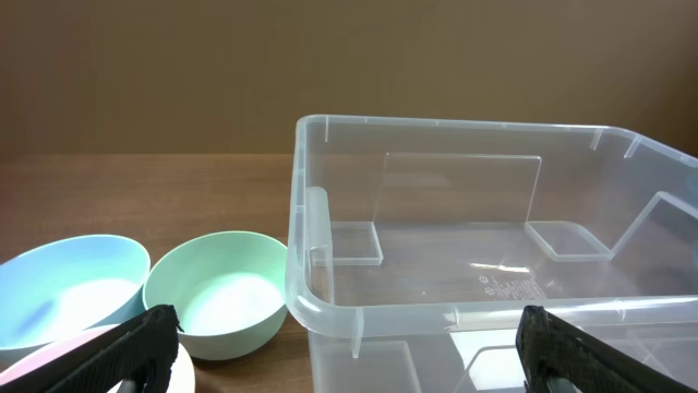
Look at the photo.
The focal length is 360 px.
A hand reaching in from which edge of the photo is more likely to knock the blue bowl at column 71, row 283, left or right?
left

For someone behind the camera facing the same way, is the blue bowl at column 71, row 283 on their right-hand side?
no

